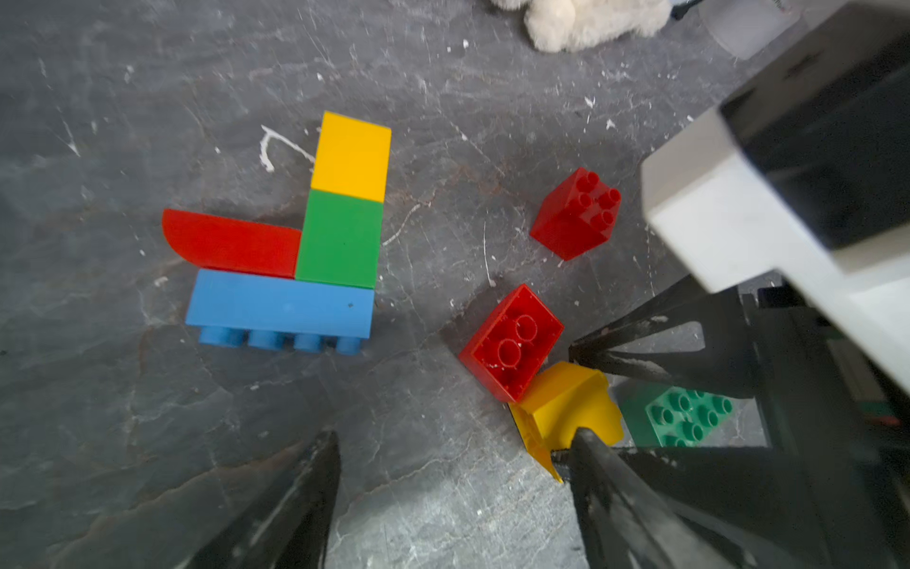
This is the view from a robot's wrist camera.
A gripper closing on the red square brick needs an opening of about 4 centimetres.
Along the camera's viewing axis, the green plate is 19 centimetres out.
